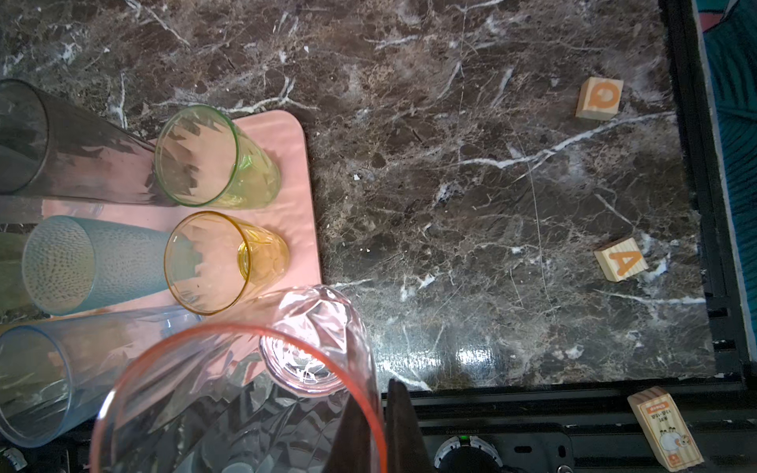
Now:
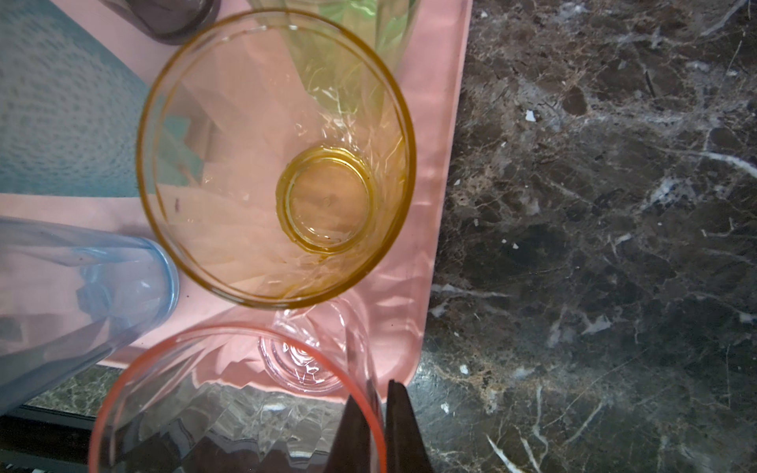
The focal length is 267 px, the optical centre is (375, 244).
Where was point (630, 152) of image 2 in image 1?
[417, 177]
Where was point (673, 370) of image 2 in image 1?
[480, 294]
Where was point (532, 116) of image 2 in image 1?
[357, 176]
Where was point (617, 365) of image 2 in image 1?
[445, 301]
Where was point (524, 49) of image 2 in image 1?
[343, 143]
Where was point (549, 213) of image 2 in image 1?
[381, 226]
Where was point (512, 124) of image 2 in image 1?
[348, 185]
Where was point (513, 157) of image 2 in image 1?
[353, 202]
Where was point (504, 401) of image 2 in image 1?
[386, 340]
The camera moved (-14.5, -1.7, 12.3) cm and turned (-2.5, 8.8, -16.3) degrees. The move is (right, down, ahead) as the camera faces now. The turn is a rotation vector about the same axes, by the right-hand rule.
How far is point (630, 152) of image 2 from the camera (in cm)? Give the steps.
In image 1: (417, 177)
Lens distortion: small
Corrected for the turn = (417, 177) rotated by (2.5, -8.8, 16.3) degrees = (395, 175)
Shift in x = 395 - 630 = -235 px
Pixels from centre = 395 - 375 = 20 px
Depth = (focal length * move right - pixels from centre * move ahead) / shift = (267 * (-14.5) - 20 * 12.3) / (-235) = (-3871.5 - 246) / (-235) = -4117.5 / (-235) = 17.5 cm
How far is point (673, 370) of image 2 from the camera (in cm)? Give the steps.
In image 1: (480, 294)
Lens distortion: small, but non-square pixels can throw off triangulation
Depth ≈ 17.4 cm
